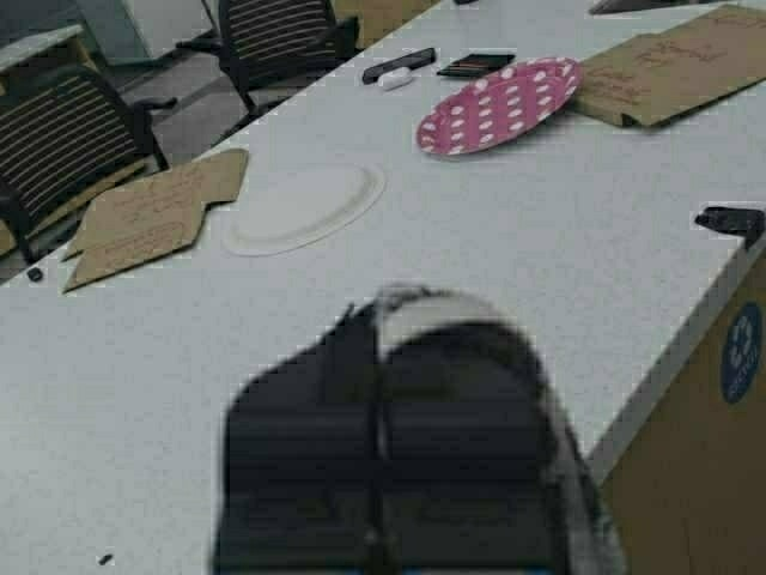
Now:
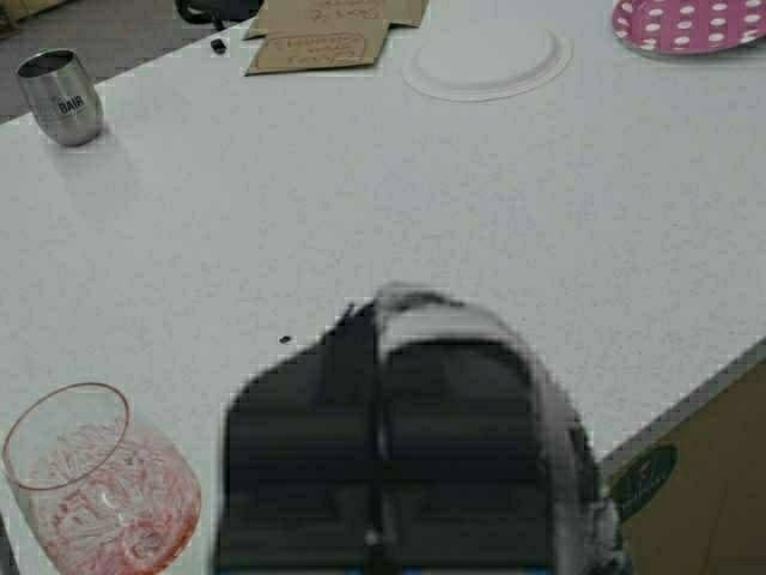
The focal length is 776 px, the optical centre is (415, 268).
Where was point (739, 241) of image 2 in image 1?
[582, 291]
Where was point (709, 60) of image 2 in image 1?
[513, 147]
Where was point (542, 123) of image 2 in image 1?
[366, 246]
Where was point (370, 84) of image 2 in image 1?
[190, 263]
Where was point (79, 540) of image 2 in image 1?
out of view
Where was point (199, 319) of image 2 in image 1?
out of view
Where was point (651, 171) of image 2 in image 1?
[481, 255]
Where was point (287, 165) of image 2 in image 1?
[107, 365]
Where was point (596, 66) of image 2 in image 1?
[411, 182]
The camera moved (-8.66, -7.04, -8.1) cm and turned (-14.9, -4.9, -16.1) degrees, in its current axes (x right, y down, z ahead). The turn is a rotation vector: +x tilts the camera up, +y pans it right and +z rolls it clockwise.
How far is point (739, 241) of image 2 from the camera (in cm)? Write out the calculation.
In image 1: (582, 291)
Lens distortion: small
Corrected for the turn = (582, 291) rotated by (14.9, 4.9, 16.1) degrees = (672, 145)
Disparity in y = 145 - 241 = -96 px
Pixels from centre = 145 - 268 = -123 px
Depth = (focal length * move down - pixels from centre * move ahead) / disparity = (776 * (-7.04) - (-123) * (-8.1)) / (-96) = (-5463.04 - 996.3) / (-96) = -6459.34 / (-96) = 67.3 cm
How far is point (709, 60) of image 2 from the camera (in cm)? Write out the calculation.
In image 1: (513, 147)
Lens distortion: small
Corrected for the turn = (513, 147) rotated by (14.9, 4.9, 16.1) degrees = (653, -29)
Disparity in y = -29 - 60 = -89 px
Pixels from centre = -29 - 268 = -297 px
Depth = (focal length * move down - pixels from centre * move ahead) / disparity = (776 * (-7.04) - (-297) * (-8.1)) / (-89) = (-5463.04 - 2405.7) / (-89) = -7868.74 / (-89) = 88.4 cm
